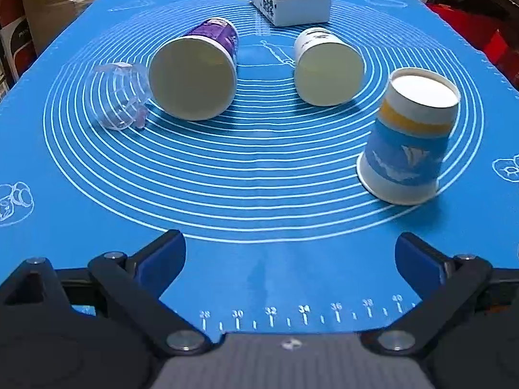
> Were the photo printed and hung upside down on a wall, which of the blue-and-yellow paper cup at (408, 144) or the purple cup at (196, 67) would be seen nearer the floor?
the purple cup
> Suppose the picture is mirrored top-to-bottom. Is the blue-and-yellow paper cup at (408, 144) then to the left or right of the white cup at (328, 65)?
right
> Would a block dropped immediately to the image-right of the purple cup at (196, 67) crowd the space between the purple cup at (196, 67) and the white cup at (328, 65)?
yes
> Where should a robot be, right or left of the blue-and-yellow paper cup at (408, 144), to pull it away from the side edge of the picture it's nearest?
left
